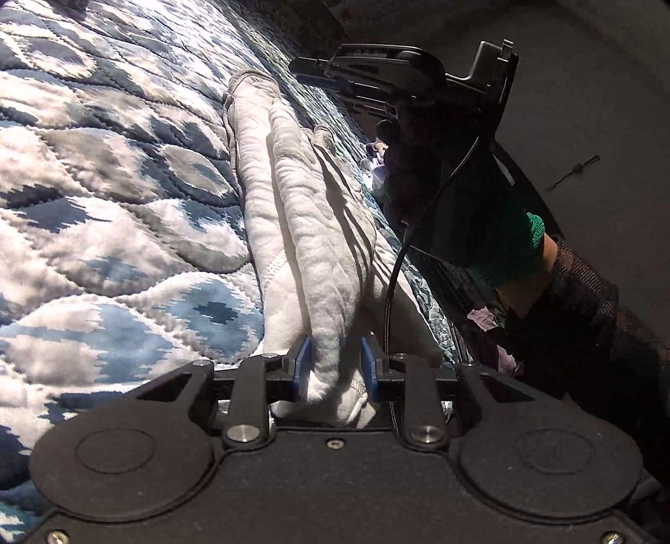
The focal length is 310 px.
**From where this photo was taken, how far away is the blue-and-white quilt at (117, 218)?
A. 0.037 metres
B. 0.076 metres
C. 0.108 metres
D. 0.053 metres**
C

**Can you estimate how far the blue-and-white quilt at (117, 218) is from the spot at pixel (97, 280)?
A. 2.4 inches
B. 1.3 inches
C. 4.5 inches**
B

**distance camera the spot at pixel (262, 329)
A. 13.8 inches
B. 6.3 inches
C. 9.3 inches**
B

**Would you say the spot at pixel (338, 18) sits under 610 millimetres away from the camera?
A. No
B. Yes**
A

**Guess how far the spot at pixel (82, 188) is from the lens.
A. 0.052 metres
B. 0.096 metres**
B

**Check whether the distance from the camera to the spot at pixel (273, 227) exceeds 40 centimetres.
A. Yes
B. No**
B

